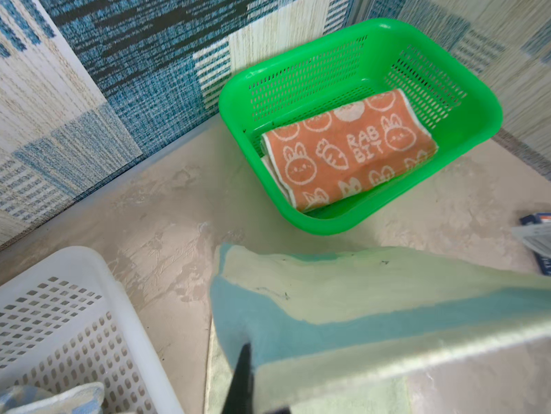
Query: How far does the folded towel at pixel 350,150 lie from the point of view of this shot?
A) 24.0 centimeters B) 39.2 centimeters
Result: B)
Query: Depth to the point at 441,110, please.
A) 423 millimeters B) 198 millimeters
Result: A)
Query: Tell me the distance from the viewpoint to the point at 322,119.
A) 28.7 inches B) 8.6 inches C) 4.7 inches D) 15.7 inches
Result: D)
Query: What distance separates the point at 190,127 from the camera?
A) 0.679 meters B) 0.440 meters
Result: B)
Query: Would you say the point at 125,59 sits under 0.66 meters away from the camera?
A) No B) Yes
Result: B)
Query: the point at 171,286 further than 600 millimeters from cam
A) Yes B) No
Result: B)
